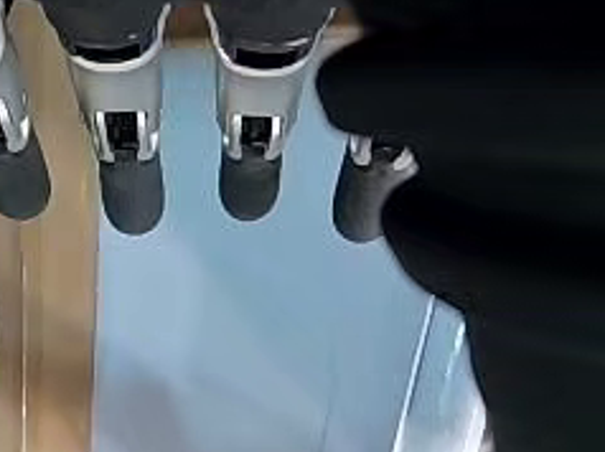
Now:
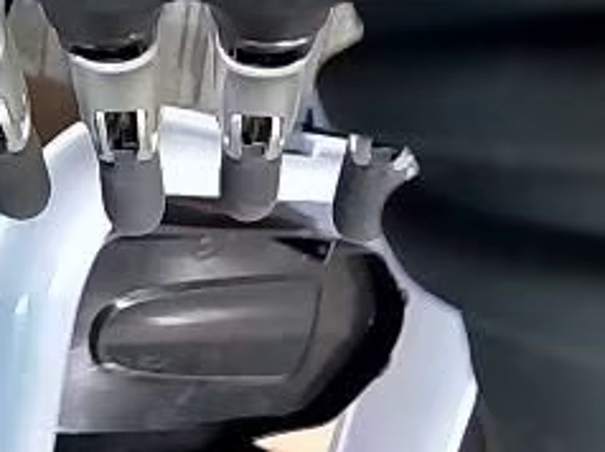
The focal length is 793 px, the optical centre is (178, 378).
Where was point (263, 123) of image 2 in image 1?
on the gripper
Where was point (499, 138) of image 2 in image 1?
on the gripper
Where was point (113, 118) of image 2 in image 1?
on the gripper
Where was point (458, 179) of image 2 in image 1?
on the gripper
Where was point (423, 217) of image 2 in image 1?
on the gripper
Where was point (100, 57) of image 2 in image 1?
on the gripper
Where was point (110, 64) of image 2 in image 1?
on the gripper
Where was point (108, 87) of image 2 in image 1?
on the gripper
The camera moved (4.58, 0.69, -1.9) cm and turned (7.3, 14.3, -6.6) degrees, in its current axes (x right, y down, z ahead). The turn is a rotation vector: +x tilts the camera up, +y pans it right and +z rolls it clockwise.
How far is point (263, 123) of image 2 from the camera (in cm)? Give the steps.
In image 1: it moves with the camera, so can't triangulate
Estimated depth ≈ 15.3 cm
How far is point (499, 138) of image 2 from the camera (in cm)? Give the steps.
In image 1: it moves with the camera, so can't triangulate
Estimated depth ≈ 5.5 cm
